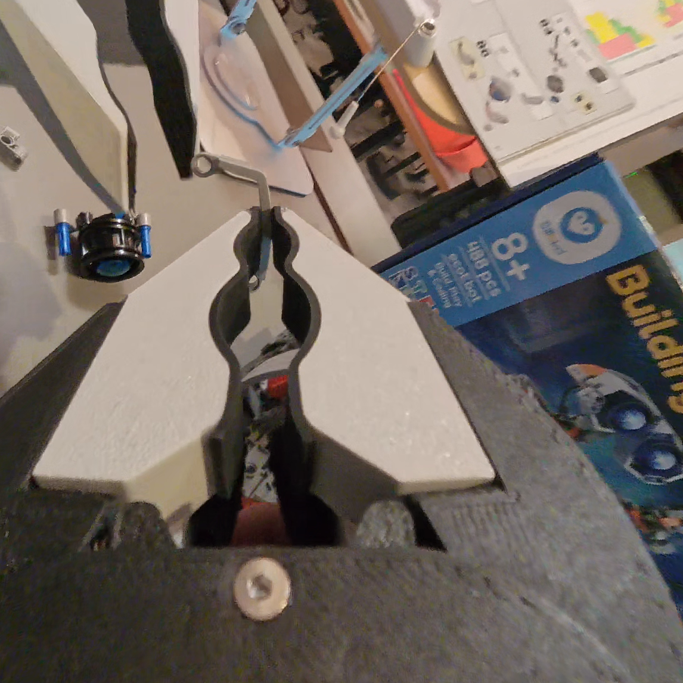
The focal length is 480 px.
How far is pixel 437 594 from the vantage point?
5.7 centimetres

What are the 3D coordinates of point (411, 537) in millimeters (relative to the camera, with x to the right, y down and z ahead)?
(7, 22, 65)

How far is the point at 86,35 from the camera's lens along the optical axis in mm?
102

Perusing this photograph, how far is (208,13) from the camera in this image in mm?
432

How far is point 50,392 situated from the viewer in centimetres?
7.2

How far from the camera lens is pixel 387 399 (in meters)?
0.080

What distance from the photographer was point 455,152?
5.387ft

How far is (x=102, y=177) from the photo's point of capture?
0.120m

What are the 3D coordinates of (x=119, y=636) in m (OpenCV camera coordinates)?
(-0.022, 0.027, 0.049)

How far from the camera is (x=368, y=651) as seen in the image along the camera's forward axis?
0.052m

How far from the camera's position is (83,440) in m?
0.067
